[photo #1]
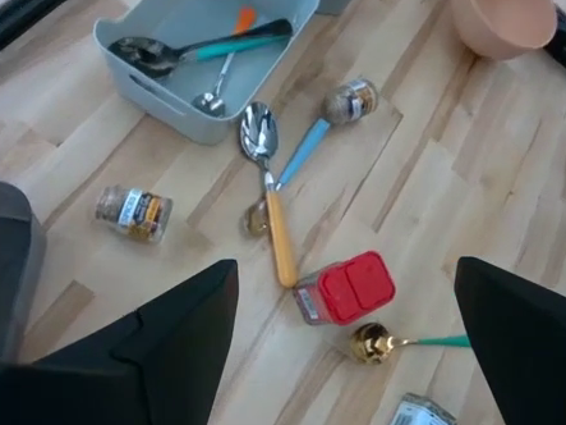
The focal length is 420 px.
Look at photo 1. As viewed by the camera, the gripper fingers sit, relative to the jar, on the right.
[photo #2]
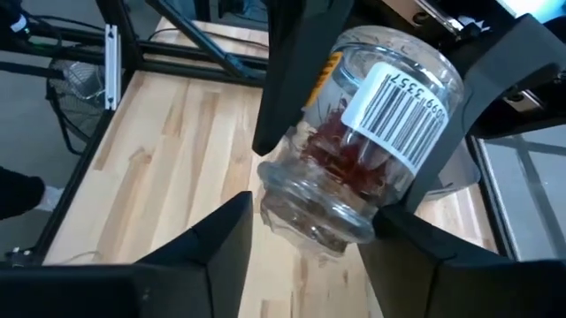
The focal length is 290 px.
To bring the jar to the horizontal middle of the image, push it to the left.
